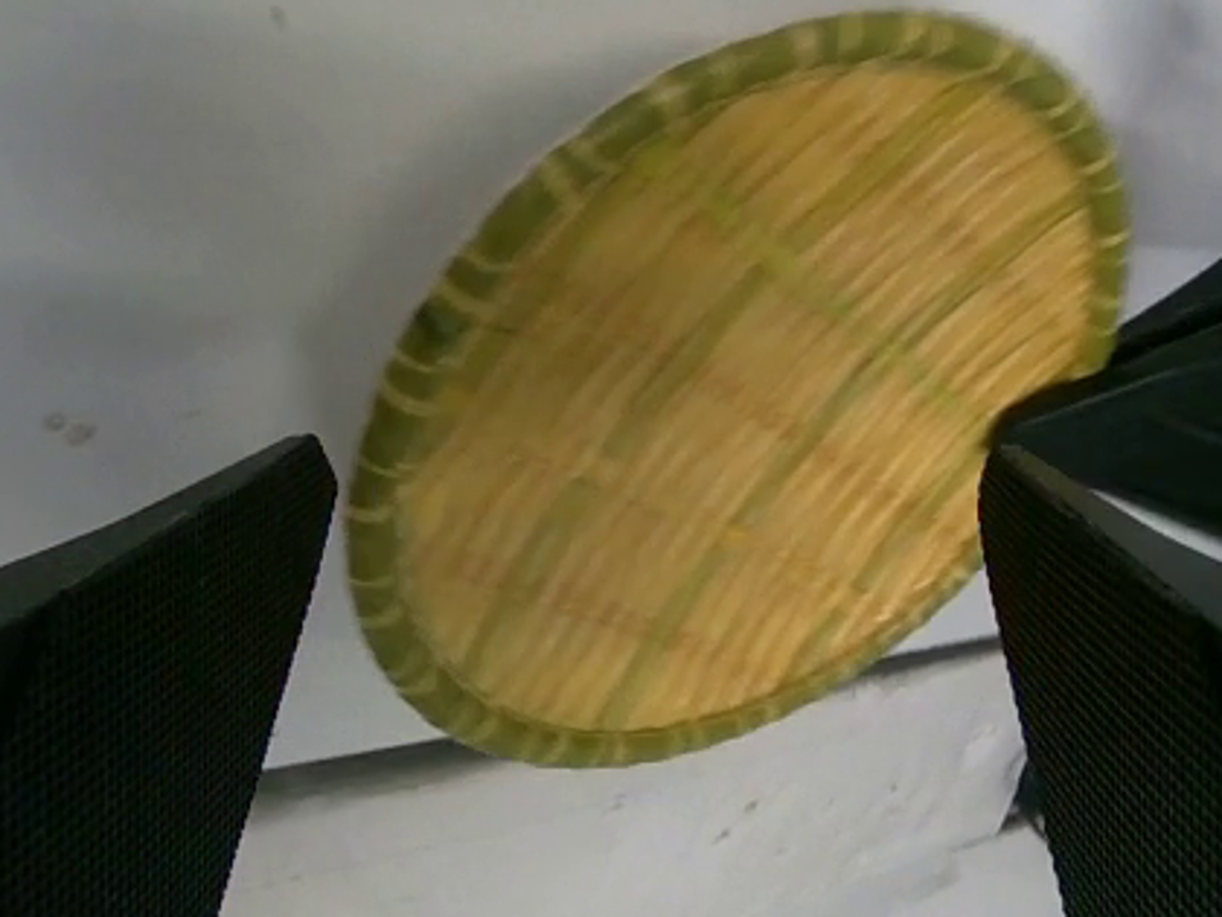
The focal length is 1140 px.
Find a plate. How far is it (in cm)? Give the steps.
Pixel: (743, 374)
Edges: (488, 751), (974, 22)
Span in the image = √((974 - 488)² + (751 - 22)²) = 876 px
Real span ≈ 16.9 cm
Depth = focal length · real span / span in the image = 1140 · 16.9 / 876 = 22.0 cm
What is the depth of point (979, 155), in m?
0.220
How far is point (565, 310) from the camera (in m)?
0.200
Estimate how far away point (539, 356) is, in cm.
20.2
